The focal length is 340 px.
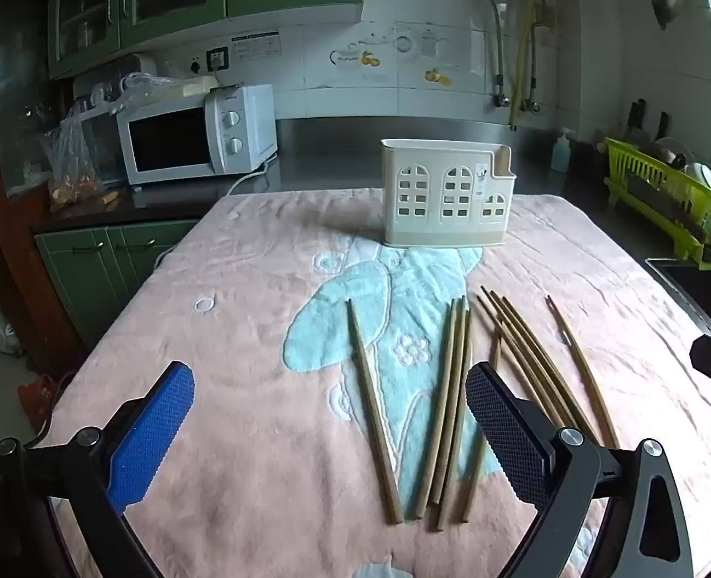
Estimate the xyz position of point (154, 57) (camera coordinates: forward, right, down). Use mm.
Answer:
(865, -731, -854)

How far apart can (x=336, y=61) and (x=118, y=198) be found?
33.64 inches

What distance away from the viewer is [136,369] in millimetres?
276

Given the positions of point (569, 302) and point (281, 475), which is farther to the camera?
point (569, 302)

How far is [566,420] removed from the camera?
23.3cm

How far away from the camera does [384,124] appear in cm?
109.9

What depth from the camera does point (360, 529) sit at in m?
0.177

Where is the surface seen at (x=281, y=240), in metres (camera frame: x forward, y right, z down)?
(0.499, -0.111, -0.073)

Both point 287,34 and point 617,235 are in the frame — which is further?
point 287,34

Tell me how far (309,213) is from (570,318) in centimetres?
44.5

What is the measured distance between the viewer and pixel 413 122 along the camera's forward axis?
109.5cm

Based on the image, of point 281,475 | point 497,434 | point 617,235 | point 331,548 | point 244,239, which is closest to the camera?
point 497,434

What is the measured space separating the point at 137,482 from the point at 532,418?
0.341 ft

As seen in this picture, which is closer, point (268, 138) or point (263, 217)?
point (263, 217)

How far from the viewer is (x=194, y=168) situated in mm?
838

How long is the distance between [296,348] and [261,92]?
855 millimetres

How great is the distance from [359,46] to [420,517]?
4.080 ft

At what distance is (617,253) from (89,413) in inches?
30.17

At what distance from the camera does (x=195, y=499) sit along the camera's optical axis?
0.182 m

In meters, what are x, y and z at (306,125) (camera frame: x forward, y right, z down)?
(1.099, -0.169, -0.584)

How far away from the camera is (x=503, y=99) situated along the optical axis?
1.024m

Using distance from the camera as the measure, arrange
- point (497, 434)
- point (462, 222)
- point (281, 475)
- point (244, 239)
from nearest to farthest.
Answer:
point (497, 434), point (281, 475), point (462, 222), point (244, 239)

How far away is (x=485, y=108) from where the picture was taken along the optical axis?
41.96 inches
